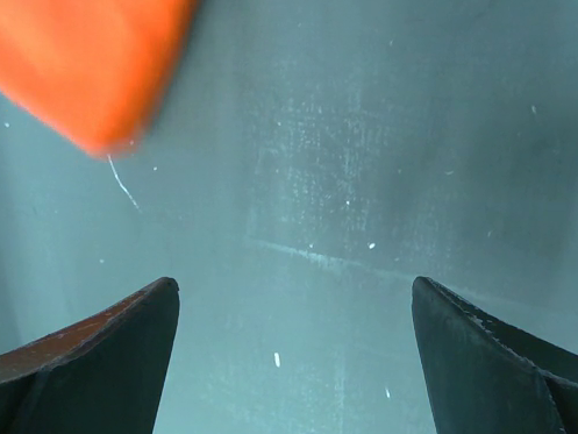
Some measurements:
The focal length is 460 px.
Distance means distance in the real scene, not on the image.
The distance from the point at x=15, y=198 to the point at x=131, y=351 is twenty-nine centimetres.
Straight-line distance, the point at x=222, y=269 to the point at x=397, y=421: eleven centimetres.
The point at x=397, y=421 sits twenty-one centimetres from the camera.
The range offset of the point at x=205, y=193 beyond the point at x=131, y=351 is thirteen centimetres.
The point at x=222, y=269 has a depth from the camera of twenty-four centimetres.
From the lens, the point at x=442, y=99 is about sixteen centimetres away.
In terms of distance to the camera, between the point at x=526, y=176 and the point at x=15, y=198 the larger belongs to the point at x=15, y=198.
